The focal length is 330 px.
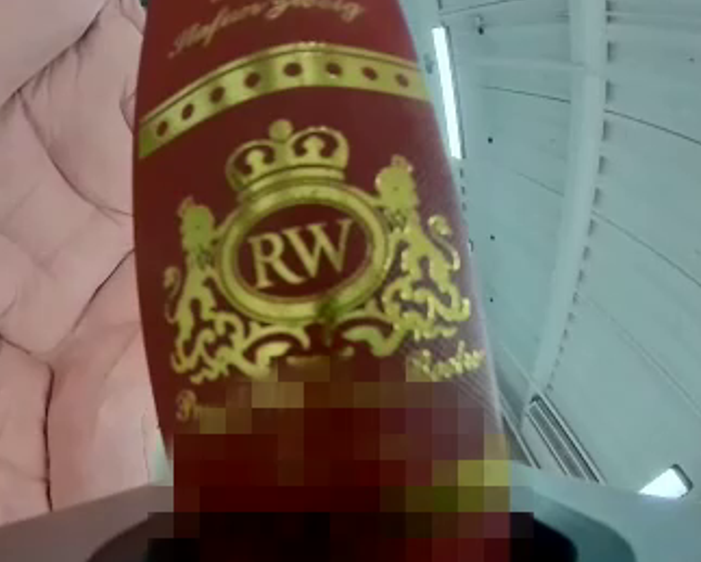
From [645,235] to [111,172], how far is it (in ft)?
8.354

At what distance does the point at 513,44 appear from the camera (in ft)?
7.114

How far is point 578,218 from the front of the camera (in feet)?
6.857

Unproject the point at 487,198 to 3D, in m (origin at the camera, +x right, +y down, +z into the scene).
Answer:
(1.576, -0.977, 3.607)

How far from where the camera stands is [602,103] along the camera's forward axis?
5.221 ft

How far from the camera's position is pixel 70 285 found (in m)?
0.488

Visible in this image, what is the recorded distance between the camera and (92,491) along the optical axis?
0.354 meters

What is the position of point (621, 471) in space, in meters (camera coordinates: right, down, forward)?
(2.611, 1.802, 2.279)

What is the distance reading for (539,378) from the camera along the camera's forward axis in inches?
132.84

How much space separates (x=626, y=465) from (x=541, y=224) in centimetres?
244.2

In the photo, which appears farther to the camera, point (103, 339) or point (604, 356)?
point (604, 356)

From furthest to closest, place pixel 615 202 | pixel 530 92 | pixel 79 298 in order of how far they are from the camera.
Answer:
pixel 530 92, pixel 615 202, pixel 79 298

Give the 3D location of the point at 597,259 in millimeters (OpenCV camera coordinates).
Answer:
(1904, -197, 2172)

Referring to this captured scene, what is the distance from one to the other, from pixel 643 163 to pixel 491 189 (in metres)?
1.977

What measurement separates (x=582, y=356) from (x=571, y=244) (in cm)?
121.1

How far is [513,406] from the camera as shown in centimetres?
410.6

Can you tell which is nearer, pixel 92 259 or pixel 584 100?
pixel 92 259

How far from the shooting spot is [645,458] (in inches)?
77.06

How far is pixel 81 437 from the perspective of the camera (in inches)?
15.39

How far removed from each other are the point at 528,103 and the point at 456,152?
2.713 feet

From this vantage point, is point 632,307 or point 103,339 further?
point 632,307

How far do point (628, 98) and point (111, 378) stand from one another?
99.70 inches

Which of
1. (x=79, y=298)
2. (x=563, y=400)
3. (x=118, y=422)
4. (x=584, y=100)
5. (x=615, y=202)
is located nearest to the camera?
(x=118, y=422)
